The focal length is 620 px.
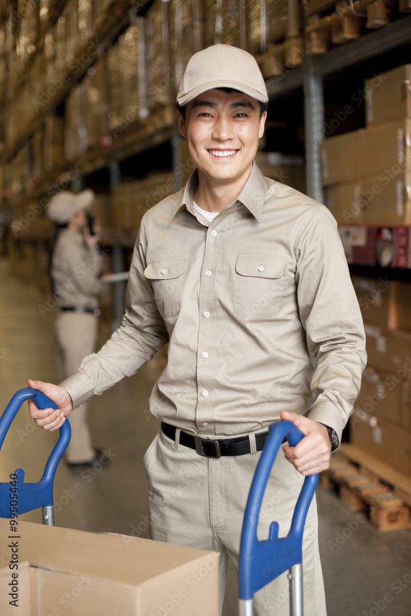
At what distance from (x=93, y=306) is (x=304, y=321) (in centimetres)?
309

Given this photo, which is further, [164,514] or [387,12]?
[387,12]

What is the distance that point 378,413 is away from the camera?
3.49 metres

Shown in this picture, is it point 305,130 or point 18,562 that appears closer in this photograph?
point 18,562

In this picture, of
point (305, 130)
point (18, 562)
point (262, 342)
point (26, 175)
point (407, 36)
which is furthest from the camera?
point (26, 175)

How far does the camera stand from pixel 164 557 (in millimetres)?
1228

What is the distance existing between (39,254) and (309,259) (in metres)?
14.2

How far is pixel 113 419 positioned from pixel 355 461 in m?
2.54

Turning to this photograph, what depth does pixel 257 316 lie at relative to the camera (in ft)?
5.29

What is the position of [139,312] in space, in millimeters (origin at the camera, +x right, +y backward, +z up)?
(-209, -1956, -13)

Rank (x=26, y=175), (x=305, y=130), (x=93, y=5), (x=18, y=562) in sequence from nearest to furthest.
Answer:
(x=18, y=562)
(x=305, y=130)
(x=93, y=5)
(x=26, y=175)

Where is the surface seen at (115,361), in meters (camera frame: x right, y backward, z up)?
(-0.27, -1.88, -0.16)

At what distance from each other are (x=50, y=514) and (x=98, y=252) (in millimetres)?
3299

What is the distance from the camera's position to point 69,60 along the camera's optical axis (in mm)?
8742

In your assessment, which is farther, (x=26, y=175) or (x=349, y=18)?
(x=26, y=175)

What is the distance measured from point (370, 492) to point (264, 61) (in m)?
2.58

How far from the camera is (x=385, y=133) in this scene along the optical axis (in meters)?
3.04

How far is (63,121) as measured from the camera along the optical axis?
11.7 metres

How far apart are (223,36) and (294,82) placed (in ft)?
3.00

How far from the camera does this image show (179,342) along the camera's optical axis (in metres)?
1.69

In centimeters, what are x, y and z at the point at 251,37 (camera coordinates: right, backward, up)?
(29, -392, 172)

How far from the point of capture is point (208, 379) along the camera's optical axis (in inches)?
64.4

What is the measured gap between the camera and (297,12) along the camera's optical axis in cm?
351
